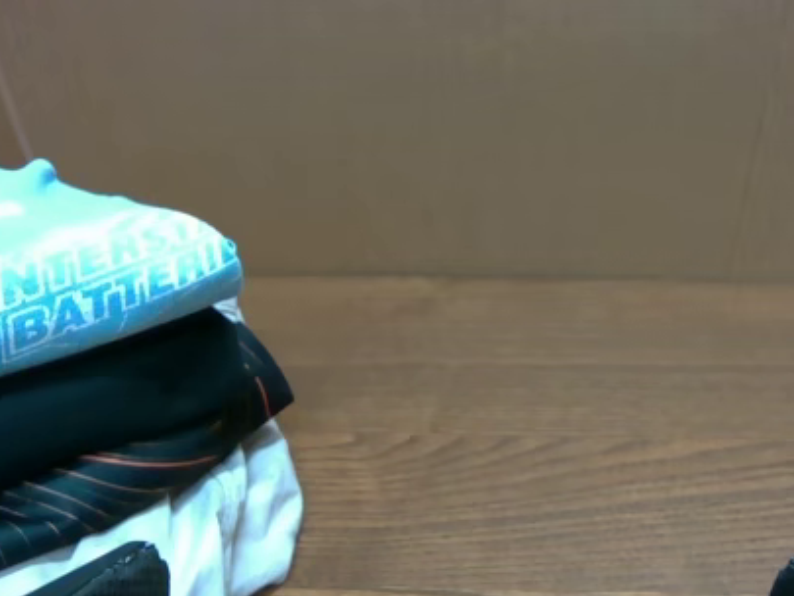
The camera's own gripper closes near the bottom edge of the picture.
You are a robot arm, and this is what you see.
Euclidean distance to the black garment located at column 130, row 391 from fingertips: 8.4 inches
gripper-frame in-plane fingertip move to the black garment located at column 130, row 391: left by 5.5 inches / down by 2.1 inches
